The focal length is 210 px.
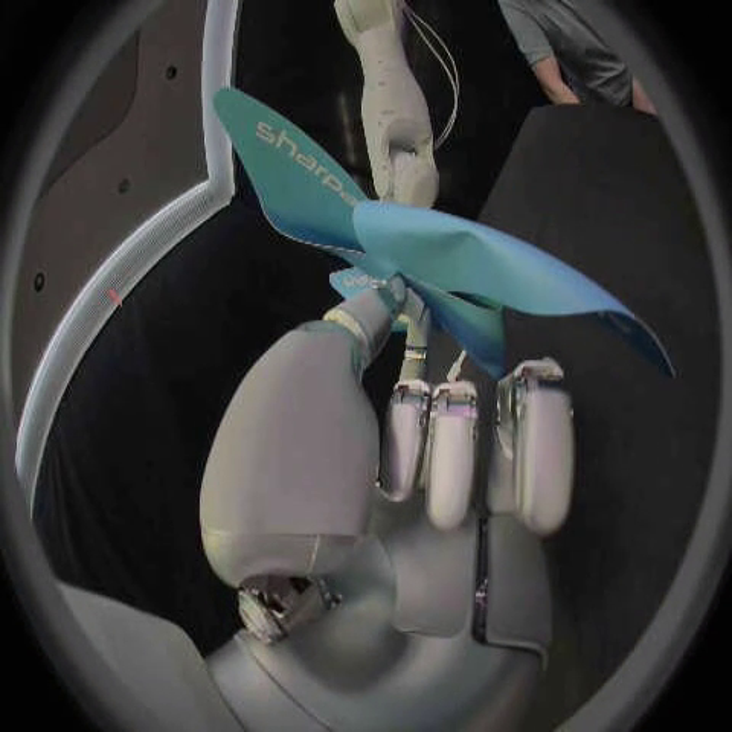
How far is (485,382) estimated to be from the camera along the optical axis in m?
0.26

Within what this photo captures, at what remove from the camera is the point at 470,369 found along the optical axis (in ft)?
1.03
